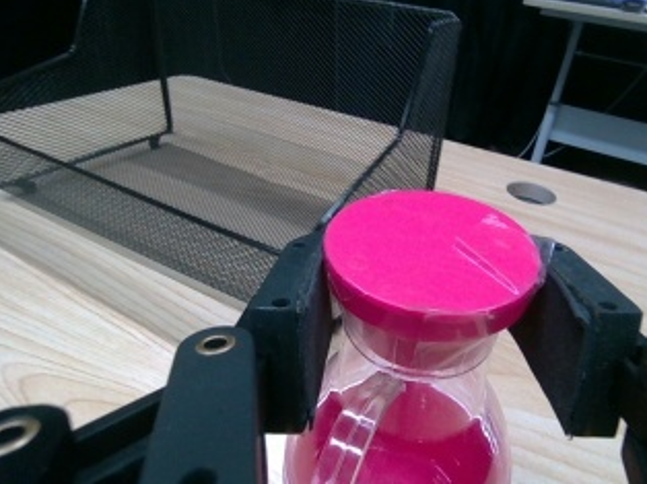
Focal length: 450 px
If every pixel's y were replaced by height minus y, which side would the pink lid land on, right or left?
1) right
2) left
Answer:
1
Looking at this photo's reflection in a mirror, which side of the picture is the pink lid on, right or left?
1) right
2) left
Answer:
2
